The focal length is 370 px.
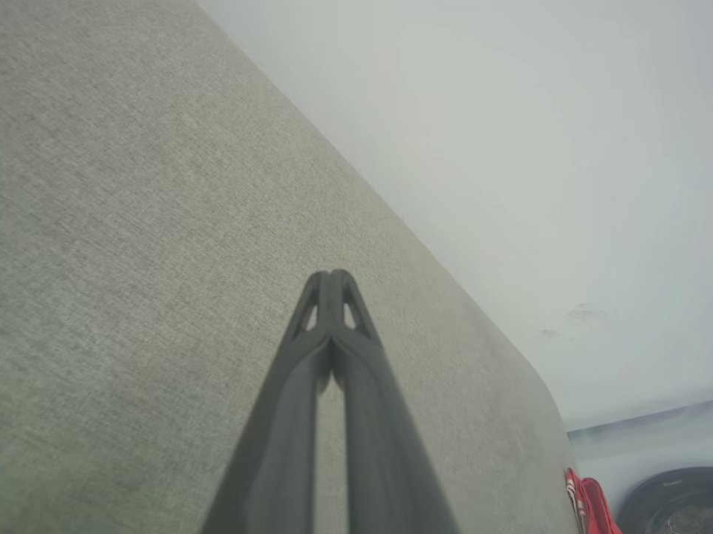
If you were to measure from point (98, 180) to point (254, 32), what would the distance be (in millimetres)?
462

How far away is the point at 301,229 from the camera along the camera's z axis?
285 millimetres

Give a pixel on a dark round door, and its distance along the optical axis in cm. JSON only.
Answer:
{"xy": [712, 504], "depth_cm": 83.0}

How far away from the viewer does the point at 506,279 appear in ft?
2.622

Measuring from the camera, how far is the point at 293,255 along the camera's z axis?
264mm

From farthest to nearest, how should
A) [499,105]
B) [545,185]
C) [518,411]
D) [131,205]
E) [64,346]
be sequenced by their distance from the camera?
[545,185] → [499,105] → [518,411] → [131,205] → [64,346]

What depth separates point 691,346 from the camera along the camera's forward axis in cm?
88.2

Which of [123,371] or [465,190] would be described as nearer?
[123,371]

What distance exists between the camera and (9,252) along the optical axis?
13.4 cm

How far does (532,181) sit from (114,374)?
0.681 m

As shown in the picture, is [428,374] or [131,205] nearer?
[131,205]

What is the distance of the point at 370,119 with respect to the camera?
0.591m

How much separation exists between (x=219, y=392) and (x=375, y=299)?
16.8 cm

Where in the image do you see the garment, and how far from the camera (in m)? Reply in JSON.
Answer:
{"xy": [587, 504], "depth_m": 0.487}

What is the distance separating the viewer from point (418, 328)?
14.05 inches

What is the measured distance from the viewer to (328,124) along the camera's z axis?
60.1 cm

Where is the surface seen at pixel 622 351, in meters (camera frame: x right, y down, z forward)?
(0.672, 0.215, 0.922)

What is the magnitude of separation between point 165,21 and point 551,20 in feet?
1.637

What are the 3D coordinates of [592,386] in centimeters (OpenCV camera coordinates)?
(65.9, 33.6, 102.6)
